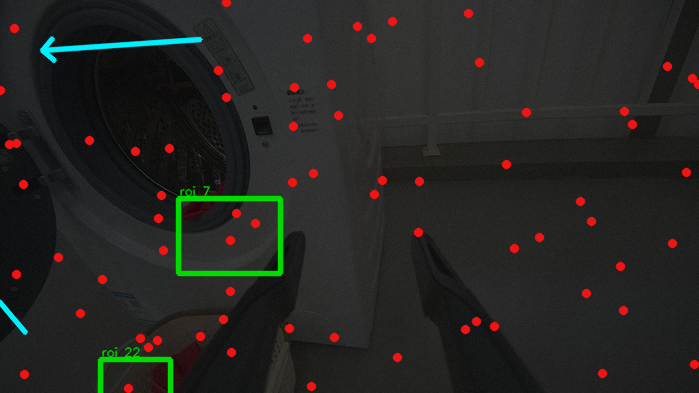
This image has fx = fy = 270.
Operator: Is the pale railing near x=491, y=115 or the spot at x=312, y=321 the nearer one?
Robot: spot at x=312, y=321
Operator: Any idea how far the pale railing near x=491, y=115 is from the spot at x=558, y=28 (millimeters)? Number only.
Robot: 319
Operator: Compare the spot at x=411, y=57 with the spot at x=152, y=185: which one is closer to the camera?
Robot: spot at x=152, y=185
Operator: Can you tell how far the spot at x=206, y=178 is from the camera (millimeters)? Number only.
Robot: 650
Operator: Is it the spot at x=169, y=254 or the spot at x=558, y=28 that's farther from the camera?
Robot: spot at x=558, y=28
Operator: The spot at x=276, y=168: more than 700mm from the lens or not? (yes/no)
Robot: no
